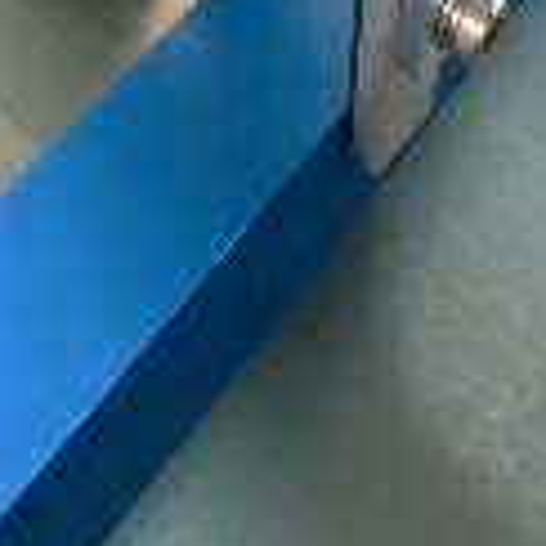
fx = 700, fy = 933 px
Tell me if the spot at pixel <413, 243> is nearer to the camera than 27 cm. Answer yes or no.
yes
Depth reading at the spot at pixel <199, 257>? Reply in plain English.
From the lens, the spot at pixel <199, 257> is about 11.7 cm away.
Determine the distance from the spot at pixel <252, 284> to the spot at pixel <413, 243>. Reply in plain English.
Between the spot at pixel <252, 284> and the spot at pixel <413, 243>, the distance is 4.6 cm.
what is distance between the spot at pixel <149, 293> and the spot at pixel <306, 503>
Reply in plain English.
A straight line from the spot at pixel <149, 293> to the spot at pixel <306, 503> would be 4.8 cm long.
